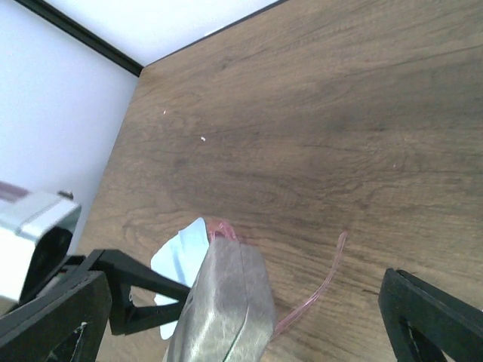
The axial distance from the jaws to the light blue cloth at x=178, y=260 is 0.278 m.
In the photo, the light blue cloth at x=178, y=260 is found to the left of the gripper.
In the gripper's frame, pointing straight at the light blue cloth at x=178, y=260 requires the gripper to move down.
